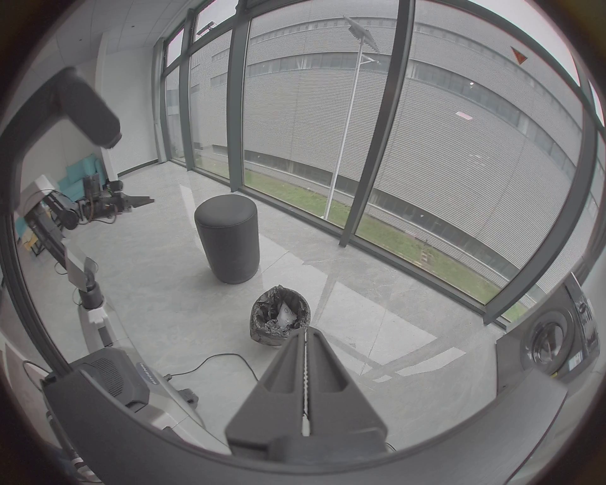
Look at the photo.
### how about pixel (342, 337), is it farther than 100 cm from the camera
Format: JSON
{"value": false}

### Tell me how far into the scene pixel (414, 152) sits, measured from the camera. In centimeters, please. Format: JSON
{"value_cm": 79.0}

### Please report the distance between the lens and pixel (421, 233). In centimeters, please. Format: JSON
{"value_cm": 99.3}

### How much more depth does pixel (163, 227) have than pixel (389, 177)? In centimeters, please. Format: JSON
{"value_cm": 30.0}

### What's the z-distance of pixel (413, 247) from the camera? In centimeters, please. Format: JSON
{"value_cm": 107.2}

